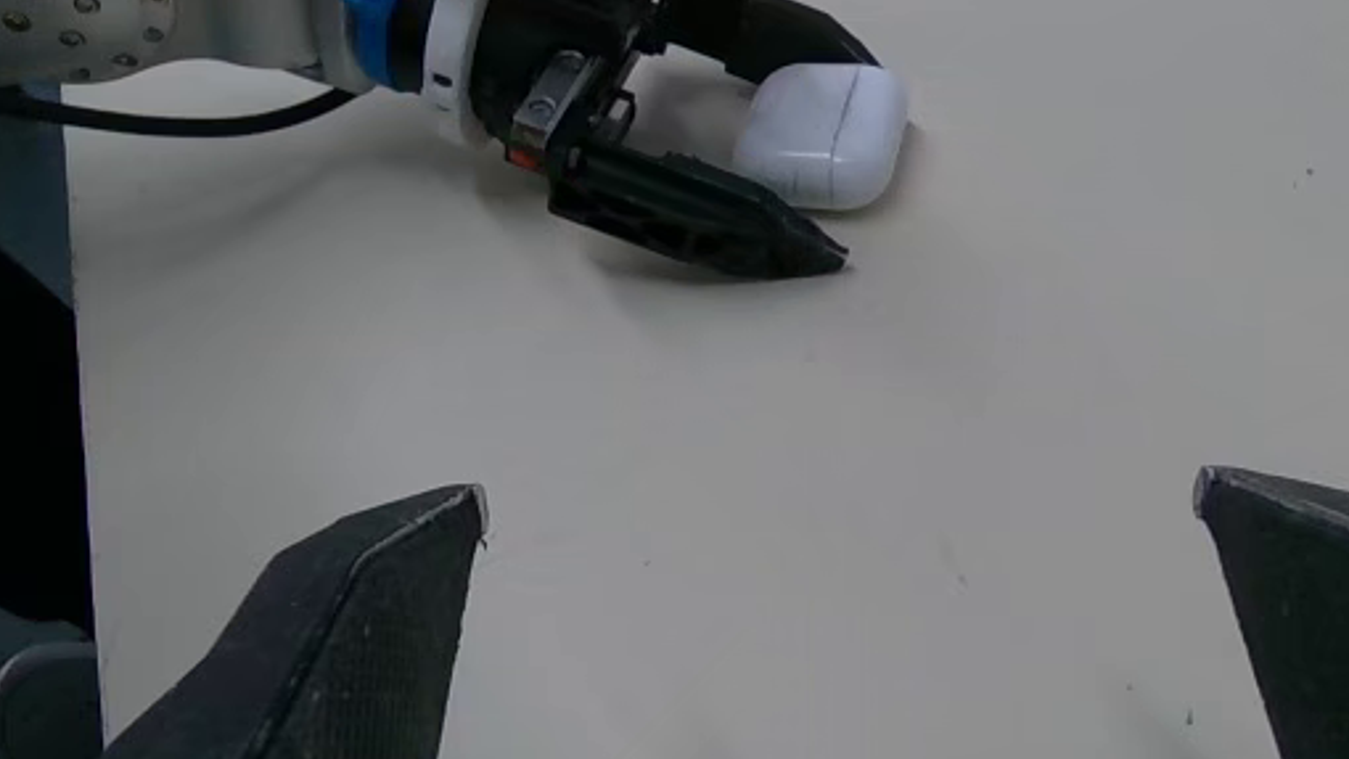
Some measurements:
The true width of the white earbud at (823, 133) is 4.1 cm.
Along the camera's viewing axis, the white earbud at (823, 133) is 27.7 cm out.
